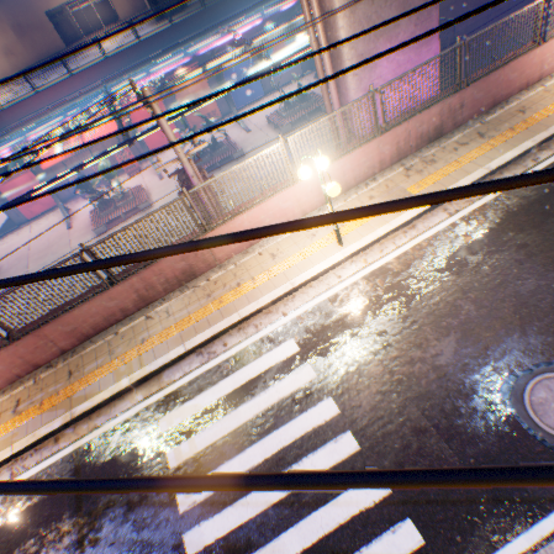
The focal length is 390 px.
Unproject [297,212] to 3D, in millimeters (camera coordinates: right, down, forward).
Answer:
(547, -1681, 10282)

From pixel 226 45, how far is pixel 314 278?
61.0 ft

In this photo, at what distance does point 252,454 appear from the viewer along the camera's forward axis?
6948 mm

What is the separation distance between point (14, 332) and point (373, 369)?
7.84 metres

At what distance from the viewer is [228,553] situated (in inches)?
239

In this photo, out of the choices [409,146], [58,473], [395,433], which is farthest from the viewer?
[409,146]

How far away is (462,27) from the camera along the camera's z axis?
2183 centimetres

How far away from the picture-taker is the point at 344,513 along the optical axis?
593 cm

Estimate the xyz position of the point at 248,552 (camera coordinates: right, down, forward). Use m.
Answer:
(-0.43, 4.13, 5.99)

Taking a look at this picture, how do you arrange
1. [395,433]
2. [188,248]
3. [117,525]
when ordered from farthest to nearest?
[117,525], [395,433], [188,248]

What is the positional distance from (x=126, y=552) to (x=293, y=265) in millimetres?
6259

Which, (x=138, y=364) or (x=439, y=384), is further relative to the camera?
(x=138, y=364)

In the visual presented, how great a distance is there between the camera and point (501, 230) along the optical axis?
845cm

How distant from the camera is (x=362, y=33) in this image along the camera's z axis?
3582mm

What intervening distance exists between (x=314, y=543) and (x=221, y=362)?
12.4ft

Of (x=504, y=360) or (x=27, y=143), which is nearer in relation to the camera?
(x=504, y=360)

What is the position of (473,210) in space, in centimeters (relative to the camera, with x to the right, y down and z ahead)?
(451, -154, 907)

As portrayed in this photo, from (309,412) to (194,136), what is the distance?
17.5 ft

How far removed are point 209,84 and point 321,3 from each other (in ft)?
72.1

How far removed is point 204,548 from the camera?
622 centimetres

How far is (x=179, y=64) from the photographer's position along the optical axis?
89.8 feet

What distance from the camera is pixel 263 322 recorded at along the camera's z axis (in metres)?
8.80

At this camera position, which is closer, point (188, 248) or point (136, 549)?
point (188, 248)
